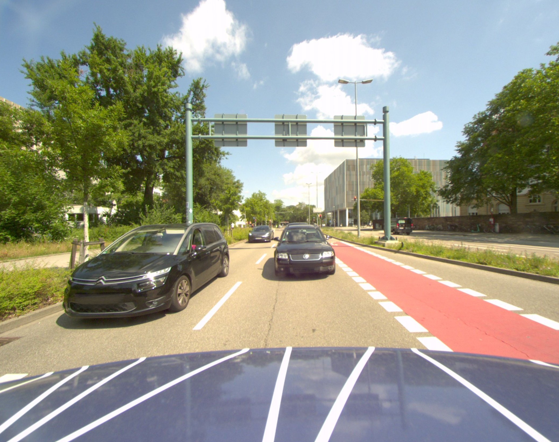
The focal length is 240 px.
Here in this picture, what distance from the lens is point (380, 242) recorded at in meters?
13.4

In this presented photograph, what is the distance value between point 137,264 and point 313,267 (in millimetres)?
3798

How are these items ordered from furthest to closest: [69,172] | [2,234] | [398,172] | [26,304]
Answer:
[398,172] → [2,234] → [69,172] → [26,304]

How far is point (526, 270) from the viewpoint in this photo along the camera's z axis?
5637 mm

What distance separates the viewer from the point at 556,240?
59.0ft

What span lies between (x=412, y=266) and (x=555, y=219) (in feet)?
88.4

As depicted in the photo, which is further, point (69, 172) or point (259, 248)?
point (259, 248)

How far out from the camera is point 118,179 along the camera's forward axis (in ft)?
23.4

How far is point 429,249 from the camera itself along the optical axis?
32.8 feet

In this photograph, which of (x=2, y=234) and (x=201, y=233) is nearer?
(x=201, y=233)

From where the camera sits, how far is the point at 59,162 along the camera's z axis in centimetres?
602

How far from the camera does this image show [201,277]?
541cm

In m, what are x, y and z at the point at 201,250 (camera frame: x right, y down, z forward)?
(-2.14, 0.81, 6.78)

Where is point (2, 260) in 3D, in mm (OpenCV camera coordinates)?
(-10880, 1557, 10050)

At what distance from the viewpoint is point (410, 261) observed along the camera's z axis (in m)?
9.04

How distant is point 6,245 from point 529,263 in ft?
70.8

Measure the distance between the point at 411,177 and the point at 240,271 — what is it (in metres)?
47.2

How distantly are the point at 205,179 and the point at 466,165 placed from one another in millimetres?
33577

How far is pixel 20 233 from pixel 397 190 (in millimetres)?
51820

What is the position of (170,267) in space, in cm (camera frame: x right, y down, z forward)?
(-195, 83, 446)

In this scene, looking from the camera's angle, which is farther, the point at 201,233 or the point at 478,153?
the point at 478,153

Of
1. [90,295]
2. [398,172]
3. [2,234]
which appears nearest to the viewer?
[90,295]

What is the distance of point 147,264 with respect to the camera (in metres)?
4.40
